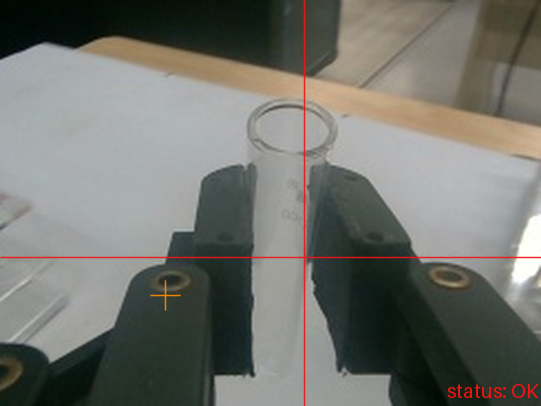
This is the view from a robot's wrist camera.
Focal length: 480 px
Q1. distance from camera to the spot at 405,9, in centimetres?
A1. roughly 296.7 cm

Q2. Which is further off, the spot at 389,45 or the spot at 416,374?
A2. the spot at 389,45

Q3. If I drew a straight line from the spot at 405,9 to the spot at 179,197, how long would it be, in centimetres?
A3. roughly 300.6 cm

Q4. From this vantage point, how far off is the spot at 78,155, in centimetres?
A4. roughly 38.3 cm

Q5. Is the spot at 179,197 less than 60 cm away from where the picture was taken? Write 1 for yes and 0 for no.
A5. 1

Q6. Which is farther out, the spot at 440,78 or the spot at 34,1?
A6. the spot at 440,78

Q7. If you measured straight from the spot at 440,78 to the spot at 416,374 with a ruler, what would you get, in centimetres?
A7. roughly 229.4 cm

